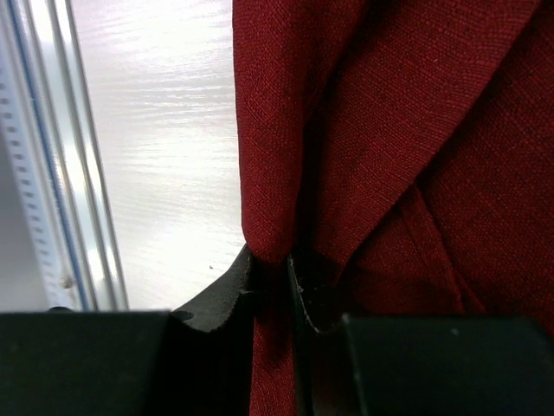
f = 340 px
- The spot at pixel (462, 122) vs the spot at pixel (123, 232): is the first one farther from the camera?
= No
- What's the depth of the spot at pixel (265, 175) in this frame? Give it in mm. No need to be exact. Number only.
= 113
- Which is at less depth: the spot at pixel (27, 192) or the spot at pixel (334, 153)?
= spot at pixel (334, 153)
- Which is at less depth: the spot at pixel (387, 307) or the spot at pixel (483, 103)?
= spot at pixel (483, 103)
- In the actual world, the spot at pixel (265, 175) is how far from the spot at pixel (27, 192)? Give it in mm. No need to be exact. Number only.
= 273
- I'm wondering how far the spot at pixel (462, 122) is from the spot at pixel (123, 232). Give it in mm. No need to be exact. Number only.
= 209
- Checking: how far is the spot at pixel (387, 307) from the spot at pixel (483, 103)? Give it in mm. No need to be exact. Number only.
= 74
